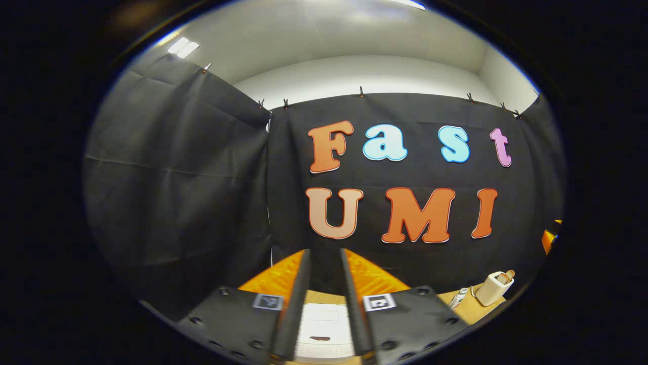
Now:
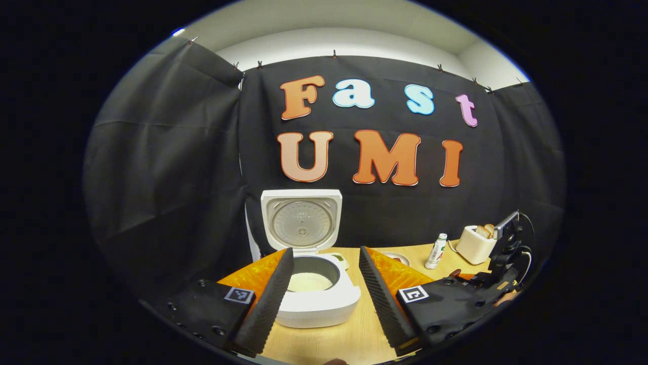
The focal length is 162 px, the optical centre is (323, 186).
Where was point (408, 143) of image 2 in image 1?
[442, 199]
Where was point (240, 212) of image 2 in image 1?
[266, 259]
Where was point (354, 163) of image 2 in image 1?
[384, 223]
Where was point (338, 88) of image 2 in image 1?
[368, 136]
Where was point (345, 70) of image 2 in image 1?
[374, 113]
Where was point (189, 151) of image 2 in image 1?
[214, 202]
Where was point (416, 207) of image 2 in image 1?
[445, 263]
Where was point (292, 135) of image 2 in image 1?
[321, 190]
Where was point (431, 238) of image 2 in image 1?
[455, 290]
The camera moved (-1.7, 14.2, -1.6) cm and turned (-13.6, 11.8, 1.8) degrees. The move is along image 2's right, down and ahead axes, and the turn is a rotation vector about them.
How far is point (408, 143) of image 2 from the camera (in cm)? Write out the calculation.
Same point in image 1: (442, 199)
Lens distortion: too large to triangulate
Estimated depth ≈ 74.1 cm
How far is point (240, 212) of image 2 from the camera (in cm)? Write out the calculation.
Same point in image 1: (266, 259)
Lens distortion: too large to triangulate
Estimated depth ≈ 93.8 cm
